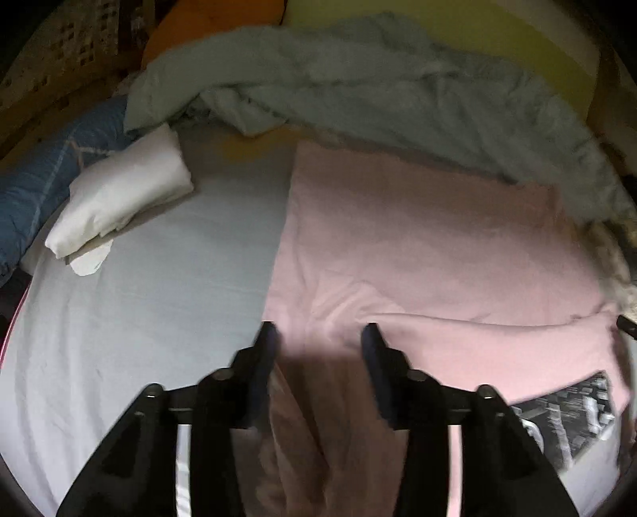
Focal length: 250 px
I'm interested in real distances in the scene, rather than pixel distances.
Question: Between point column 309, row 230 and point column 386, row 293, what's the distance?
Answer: 0.080 m

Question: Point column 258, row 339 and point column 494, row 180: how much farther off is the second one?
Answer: 0.215 m

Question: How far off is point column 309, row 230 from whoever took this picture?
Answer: 0.199 m

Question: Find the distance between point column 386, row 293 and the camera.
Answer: 0.166 m

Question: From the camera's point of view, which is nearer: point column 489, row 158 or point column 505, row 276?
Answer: Point column 505, row 276

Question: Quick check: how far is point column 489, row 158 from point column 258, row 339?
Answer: 0.451 m

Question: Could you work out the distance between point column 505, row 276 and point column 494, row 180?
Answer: 0.241 m

